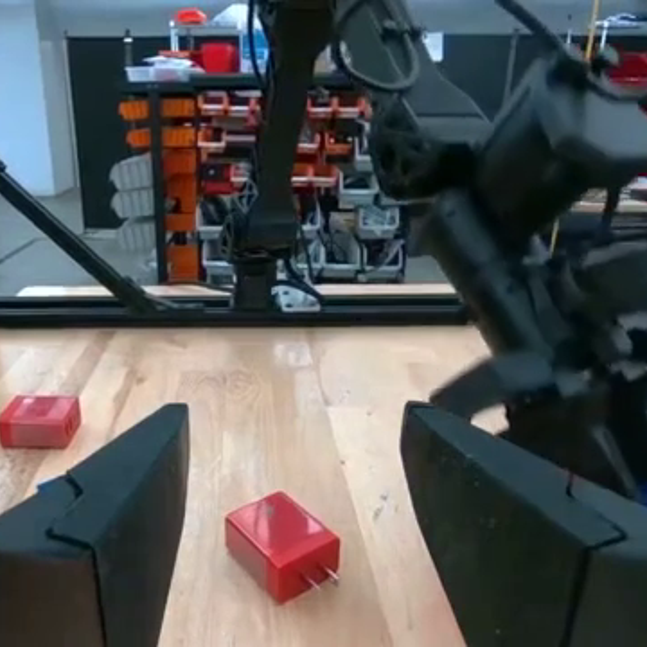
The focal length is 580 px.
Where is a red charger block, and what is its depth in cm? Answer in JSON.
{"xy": [281, 545], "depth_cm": 33.3}
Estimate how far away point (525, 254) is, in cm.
31.9
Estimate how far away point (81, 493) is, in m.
0.069
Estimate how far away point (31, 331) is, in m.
0.743
